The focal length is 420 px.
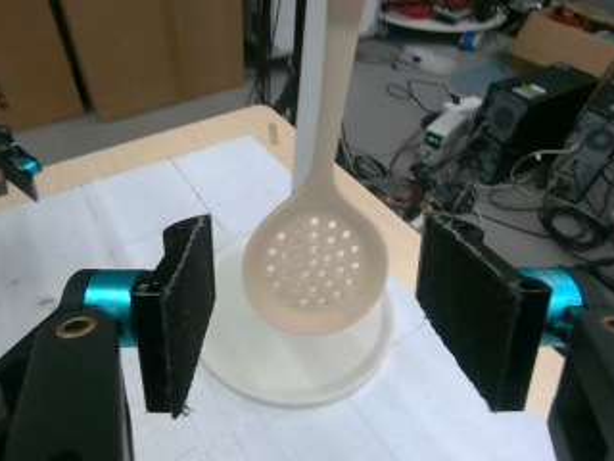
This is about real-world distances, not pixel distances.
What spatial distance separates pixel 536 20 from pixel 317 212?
8.151ft

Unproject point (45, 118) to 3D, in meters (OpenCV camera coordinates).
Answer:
(-1.142, -0.490, 1.723)

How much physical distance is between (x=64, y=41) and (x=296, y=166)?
1.817 metres

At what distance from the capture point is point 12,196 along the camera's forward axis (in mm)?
537

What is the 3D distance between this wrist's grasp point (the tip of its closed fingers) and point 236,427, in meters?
0.285

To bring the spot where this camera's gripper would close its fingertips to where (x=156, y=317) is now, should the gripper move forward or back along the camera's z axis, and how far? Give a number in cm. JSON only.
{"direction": "back", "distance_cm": 4.3}

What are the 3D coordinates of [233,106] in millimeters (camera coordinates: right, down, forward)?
(-353, -588, 1960)

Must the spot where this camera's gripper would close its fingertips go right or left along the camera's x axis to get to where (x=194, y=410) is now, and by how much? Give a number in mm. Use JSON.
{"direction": "left", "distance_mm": 96}

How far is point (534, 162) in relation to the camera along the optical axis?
1575mm

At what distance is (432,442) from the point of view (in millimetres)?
349

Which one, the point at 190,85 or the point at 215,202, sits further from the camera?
the point at 190,85

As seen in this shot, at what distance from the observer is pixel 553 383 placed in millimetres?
394

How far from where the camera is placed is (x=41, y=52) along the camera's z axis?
1568mm

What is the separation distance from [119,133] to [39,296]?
1.512m

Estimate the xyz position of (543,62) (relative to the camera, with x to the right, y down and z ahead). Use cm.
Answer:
(120.6, -85.9, 222.1)

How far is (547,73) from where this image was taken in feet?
5.115

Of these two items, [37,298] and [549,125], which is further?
[549,125]

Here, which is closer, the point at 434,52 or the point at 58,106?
the point at 58,106

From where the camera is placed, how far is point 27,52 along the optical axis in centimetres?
154.1

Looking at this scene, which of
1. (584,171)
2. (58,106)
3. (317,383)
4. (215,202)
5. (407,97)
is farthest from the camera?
(407,97)

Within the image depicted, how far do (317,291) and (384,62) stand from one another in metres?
2.370

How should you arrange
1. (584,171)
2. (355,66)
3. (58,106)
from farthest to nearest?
(355,66)
(58,106)
(584,171)

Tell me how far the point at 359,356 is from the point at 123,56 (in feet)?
5.717

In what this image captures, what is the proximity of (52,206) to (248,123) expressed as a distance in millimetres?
330

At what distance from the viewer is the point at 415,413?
1.195ft

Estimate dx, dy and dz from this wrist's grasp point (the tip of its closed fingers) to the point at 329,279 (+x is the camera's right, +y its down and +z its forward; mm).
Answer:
(15, 28, 187)

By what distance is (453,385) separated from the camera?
15.18 inches
